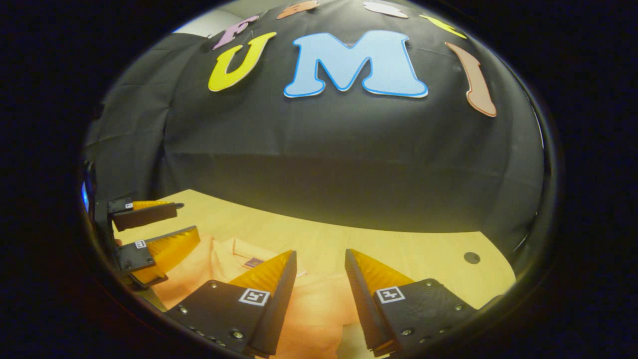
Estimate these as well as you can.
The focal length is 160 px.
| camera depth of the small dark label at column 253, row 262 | 0.223 m |
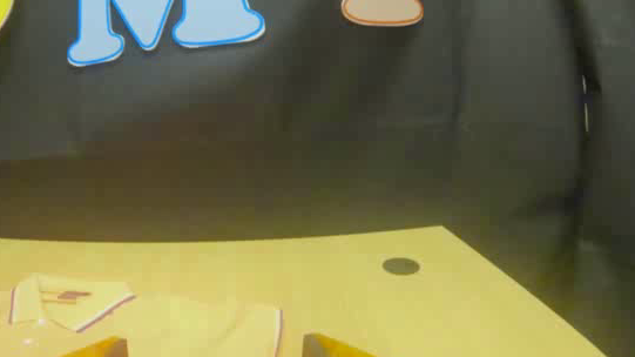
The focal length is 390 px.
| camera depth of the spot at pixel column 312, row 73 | 0.572 m |
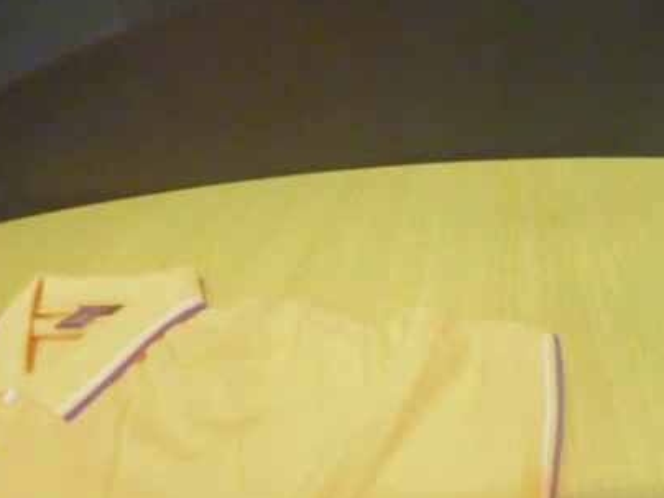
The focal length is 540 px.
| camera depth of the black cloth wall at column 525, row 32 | 0.344 m |
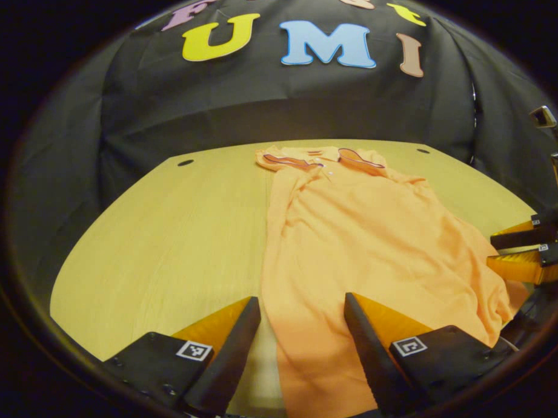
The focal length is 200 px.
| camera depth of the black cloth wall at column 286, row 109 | 0.668 m |
